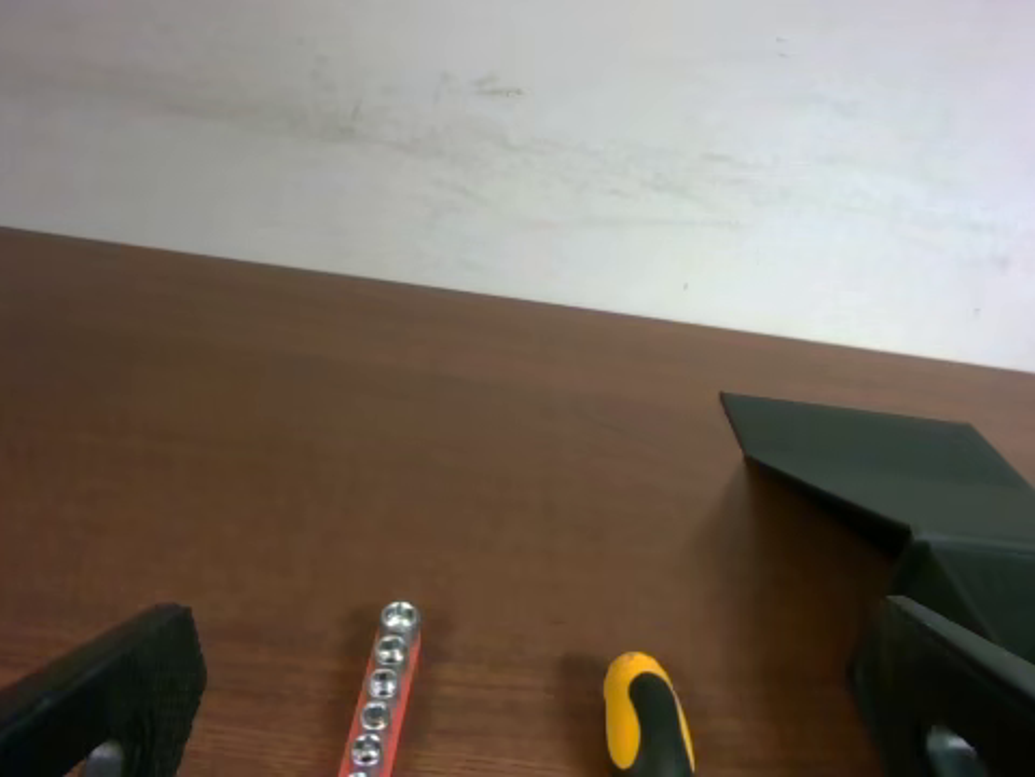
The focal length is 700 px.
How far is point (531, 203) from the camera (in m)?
0.591
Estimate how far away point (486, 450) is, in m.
0.424
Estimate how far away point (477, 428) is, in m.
0.441
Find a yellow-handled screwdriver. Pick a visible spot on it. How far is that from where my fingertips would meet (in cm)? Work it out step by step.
Where the fingertips would meet: pixel (530, 638), depth ≈ 9.5 cm
Yellow-handled screwdriver: pixel (647, 724), depth ≈ 24.3 cm
Ahead = object depth − fingertip depth = 24.3 − 9.5 = 14.8 cm
Right of the fingertips ≈ 3.9 cm
Down from the fingertips ≈ 8.2 cm
Straight-line distance = √(ahead² + right² + down²) = √(14.8² + 3.9² + 8.2²) = 17.4 cm
